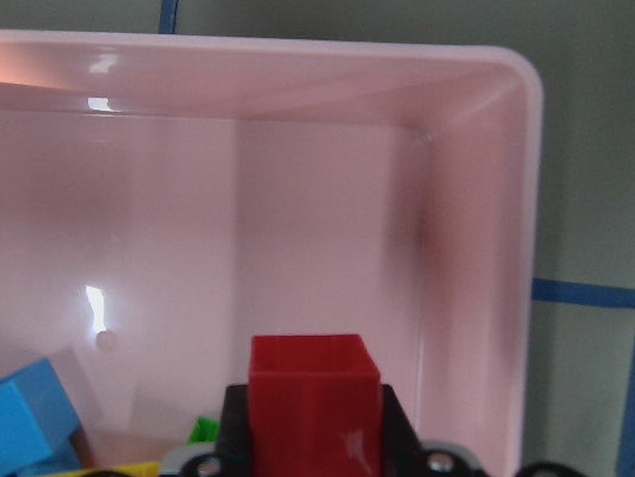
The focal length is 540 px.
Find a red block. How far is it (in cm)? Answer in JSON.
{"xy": [314, 388], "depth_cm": 13.0}
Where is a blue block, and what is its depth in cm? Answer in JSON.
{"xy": [8, 426], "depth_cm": 24.1}
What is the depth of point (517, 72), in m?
0.17
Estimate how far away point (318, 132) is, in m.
0.26
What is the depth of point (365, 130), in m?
0.26
